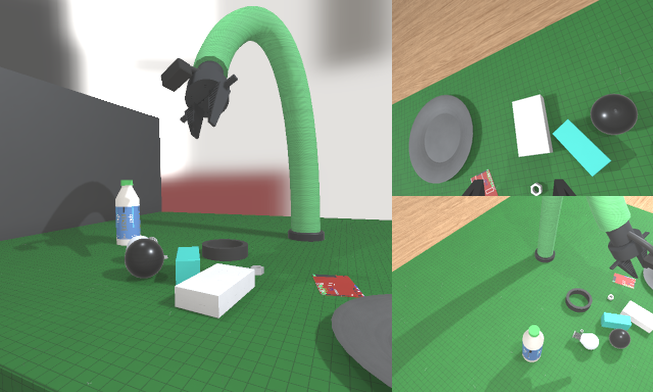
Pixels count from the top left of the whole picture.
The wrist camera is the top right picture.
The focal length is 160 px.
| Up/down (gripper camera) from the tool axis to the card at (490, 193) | down |
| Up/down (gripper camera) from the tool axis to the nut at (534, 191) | down |
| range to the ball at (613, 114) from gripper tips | 20 cm |
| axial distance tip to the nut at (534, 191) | 16 cm |
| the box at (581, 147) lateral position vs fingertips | 10 cm right |
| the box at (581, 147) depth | 26 cm |
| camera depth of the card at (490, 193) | 34 cm |
